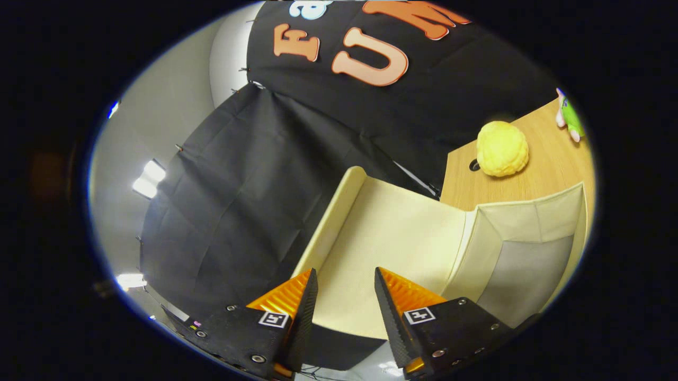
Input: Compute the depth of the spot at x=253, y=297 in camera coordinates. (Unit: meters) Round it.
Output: The camera is 0.64 meters from the spot at x=253, y=297.
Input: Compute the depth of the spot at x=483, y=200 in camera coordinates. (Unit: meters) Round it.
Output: The camera is 0.36 meters from the spot at x=483, y=200.
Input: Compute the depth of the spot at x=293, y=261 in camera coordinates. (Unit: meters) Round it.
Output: The camera is 0.73 meters from the spot at x=293, y=261.
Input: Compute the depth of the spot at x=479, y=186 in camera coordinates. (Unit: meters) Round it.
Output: The camera is 0.40 meters from the spot at x=479, y=186.
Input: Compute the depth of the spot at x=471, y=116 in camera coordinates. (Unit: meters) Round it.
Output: The camera is 0.46 meters from the spot at x=471, y=116.
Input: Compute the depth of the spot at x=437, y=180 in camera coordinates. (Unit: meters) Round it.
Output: The camera is 0.90 meters from the spot at x=437, y=180.
